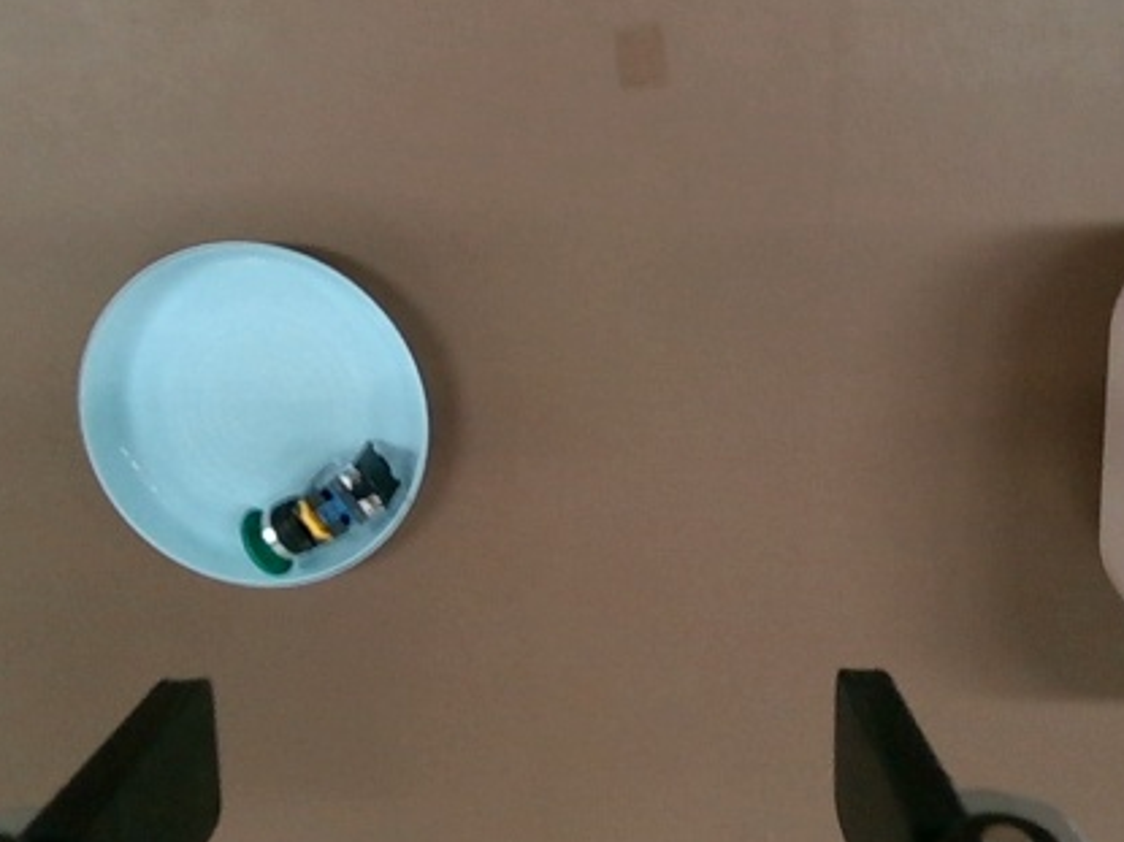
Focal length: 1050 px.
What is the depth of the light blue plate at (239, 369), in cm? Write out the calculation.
Actual size ≈ 18.2 cm
Edge pixels: (82, 414), (426, 414)
Size in pixels = 426 - 82 = 344 px
Depth = focal length * actual size / size in pixels = 1050 * 18.2 / 344 = 55.6 cm
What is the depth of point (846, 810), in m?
0.143
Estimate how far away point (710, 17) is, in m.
0.505
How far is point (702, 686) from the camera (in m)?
0.569
